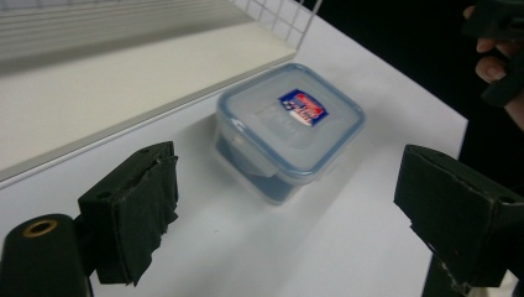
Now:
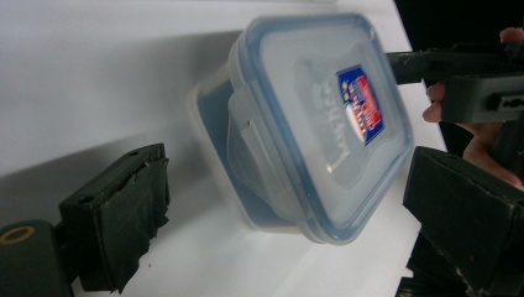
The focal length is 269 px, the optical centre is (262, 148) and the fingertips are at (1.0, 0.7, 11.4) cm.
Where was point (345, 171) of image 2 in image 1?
[299, 142]
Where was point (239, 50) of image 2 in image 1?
[217, 111]
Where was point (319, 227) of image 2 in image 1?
[289, 172]
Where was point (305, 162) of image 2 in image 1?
[268, 144]
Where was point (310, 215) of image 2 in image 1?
[280, 167]
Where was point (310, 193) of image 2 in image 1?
[276, 157]
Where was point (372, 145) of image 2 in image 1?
[319, 125]
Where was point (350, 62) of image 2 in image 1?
[287, 90]
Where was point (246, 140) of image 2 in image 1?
[236, 146]
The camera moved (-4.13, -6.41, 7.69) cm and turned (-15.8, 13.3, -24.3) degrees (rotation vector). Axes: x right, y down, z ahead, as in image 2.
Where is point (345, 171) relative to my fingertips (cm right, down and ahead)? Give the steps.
In image 1: (299, 142)
Lens distortion: small
Corrected for the turn = (299, 142) rotated by (15.8, -13.3, 24.3) degrees = (253, 71)
Parallax in y = 71 - 171 = -100 px
Pixels from centre = 71 - 148 = -77 px
Depth = (focal length · move down - pixels from centre · move ahead) / parallax = (269 · (-6.41) - (-77) · 7.69) / (-100) = (-1724.29 - (-592.13)) / (-100) = -1132.16 / (-100) = 11.3 cm
Right of the camera = (x - centre x) · depth / focal length = (345 - 262) · 11.3 / 269 = 3.5 cm
Down from the camera = (y - centre y) · depth / focal length = (171 - 148) · 11.3 / 269 = 1.0 cm
Offset = (right, down, depth) - fingertips = (3.5, 1.0, 11.3) - (1.0, 0.7, 11.4) = (2.5, 0.3, -0.1) cm
If I closed now, would that point be between the fingertips? maybe
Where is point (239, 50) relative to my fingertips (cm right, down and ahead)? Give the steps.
In image 1: (217, 111)
Lens distortion: small
Corrected for the turn = (217, 111) rotated by (15.8, -13.3, 24.3) degrees = (183, -6)
Parallax in x = 183 - 239 = -56 px
Pixels from centre = 183 - 262 = -79 px
Depth = (focal length · move right - pixels from centre · move ahead) / parallax = (269 · (-4.13) - (-79) · 7.69) / (-56) = (-1110.97 - (-607.51)) / (-56) = -503.46 / (-56) = 9.0 cm
Right of the camera = (x - centre x) · depth / focal length = (239 - 262) · 9.0 / 269 = -0.8 cm
Down from the camera = (y - centre y) · depth / focal length = (50 - 148) · 9.0 / 269 = -3.3 cm
Offset = (right, down, depth) - fingertips = (-0.8, -3.3, 9.0) - (1.0, 0.7, 11.4) = (-1.8, -4.0, -2.4) cm
If I closed now, would that point be between the fingertips? no
